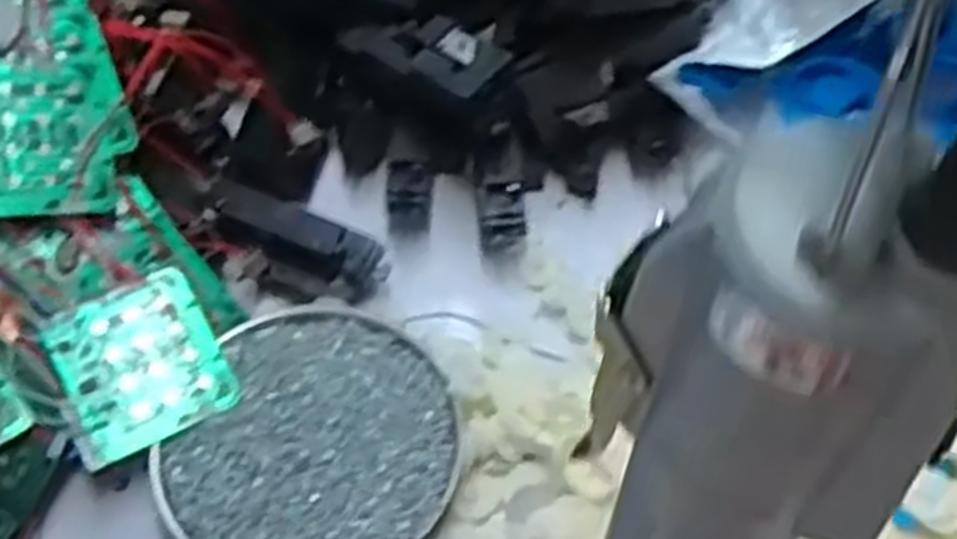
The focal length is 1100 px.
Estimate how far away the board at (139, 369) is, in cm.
49.7
